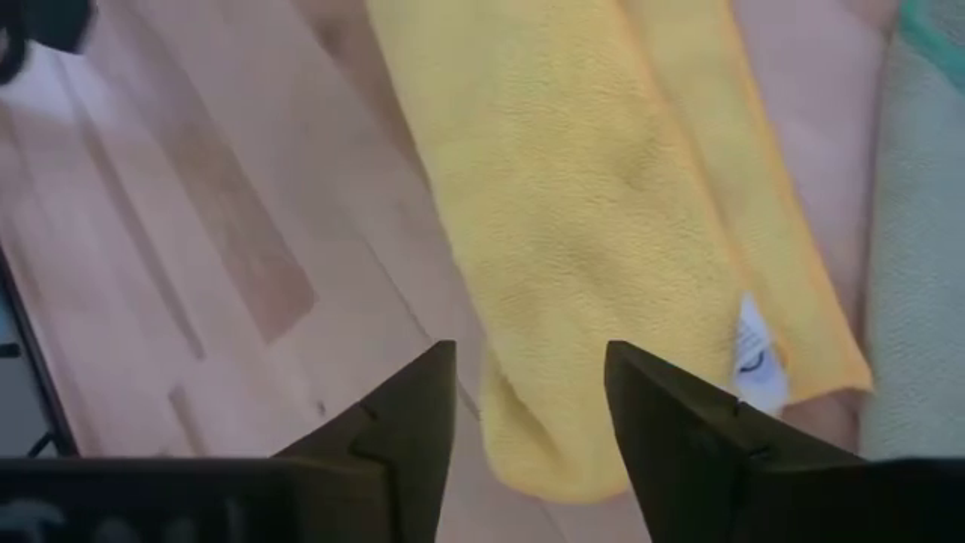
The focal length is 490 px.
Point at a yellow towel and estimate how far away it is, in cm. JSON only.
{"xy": [597, 258], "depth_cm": 19.0}
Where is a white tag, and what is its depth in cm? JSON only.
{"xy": [759, 370], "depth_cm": 17.2}
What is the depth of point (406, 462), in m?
0.066
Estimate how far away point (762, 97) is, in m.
0.194
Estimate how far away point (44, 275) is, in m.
0.372
